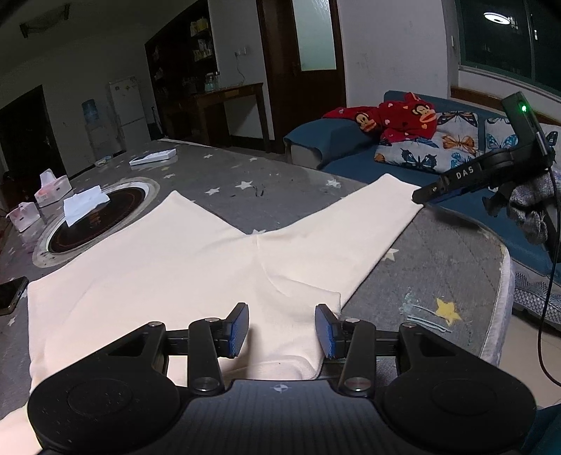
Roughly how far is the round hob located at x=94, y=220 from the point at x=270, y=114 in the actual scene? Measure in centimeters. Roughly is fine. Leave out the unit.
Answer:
239
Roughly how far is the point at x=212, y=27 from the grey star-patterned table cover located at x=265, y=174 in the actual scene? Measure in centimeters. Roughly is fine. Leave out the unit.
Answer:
307
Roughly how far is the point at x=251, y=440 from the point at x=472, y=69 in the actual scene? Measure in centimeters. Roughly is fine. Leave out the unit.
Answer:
240
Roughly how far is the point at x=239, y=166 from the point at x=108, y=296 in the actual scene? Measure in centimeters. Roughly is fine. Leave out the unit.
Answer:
35
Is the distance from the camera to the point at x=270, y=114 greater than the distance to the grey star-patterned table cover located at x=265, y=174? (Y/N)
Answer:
Y.
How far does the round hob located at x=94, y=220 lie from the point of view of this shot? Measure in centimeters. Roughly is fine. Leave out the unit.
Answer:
41
